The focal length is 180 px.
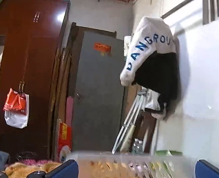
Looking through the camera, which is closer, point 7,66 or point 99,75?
point 7,66

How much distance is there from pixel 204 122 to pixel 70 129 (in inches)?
73.87

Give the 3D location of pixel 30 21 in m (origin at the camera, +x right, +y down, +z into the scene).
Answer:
(-1.098, -0.961, 2.208)

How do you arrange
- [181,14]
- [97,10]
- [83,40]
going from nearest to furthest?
[181,14] → [83,40] → [97,10]

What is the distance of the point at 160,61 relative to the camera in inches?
53.65

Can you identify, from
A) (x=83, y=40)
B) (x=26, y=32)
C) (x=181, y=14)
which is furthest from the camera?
(x=83, y=40)

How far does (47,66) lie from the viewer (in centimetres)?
225.0

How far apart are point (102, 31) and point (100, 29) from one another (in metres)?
0.064

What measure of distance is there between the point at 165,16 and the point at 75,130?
1.922 metres

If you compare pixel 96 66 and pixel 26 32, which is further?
pixel 96 66

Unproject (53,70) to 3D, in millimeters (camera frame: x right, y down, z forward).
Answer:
(-736, -263, 2286)

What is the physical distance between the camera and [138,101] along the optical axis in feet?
6.296

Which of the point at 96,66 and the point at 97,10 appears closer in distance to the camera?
the point at 96,66

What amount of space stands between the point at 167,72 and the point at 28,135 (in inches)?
72.07

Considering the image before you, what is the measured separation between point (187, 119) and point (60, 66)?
2016mm

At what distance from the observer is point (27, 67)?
2.185 m

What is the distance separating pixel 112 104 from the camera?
2.734 m

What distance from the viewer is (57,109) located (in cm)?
250.5

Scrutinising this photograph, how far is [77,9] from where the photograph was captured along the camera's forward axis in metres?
2.899

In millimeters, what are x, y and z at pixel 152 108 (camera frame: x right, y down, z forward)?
(353, 159, 1448)

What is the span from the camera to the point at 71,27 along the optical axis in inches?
112.35

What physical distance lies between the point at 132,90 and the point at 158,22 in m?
1.385

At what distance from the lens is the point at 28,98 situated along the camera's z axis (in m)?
2.148
